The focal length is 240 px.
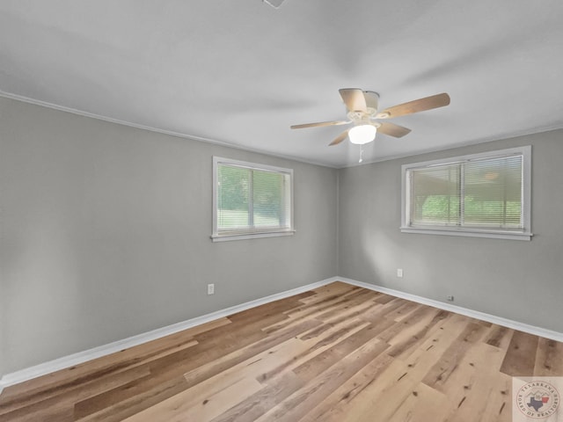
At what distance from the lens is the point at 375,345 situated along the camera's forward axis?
8.08 feet

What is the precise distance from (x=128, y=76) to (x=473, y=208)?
403cm

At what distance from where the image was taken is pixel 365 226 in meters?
4.29

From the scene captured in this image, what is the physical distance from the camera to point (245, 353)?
232 centimetres

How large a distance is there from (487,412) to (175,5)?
9.90 feet

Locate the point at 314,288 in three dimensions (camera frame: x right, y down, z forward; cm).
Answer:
(58, 137, 421)

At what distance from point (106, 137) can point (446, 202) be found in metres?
4.26

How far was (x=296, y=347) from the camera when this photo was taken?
2.42 m

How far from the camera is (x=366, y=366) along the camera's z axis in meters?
2.13

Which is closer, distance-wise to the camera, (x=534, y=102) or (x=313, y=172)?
(x=534, y=102)

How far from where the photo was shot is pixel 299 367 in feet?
6.95

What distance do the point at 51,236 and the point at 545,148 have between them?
16.5 ft

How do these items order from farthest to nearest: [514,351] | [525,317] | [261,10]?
[525,317] > [514,351] > [261,10]

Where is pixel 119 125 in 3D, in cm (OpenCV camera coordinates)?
(-163, -86, 240)

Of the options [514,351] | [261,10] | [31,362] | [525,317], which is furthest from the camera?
[525,317]

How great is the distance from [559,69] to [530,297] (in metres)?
2.50

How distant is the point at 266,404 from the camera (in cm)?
171

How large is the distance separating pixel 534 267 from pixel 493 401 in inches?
71.7

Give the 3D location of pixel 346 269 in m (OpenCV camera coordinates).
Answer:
(1.25, 1.13, 4.62)

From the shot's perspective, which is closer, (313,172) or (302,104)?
(302,104)

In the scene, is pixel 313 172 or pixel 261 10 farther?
pixel 313 172

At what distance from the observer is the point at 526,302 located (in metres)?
2.76

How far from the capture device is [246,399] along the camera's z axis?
69.1 inches
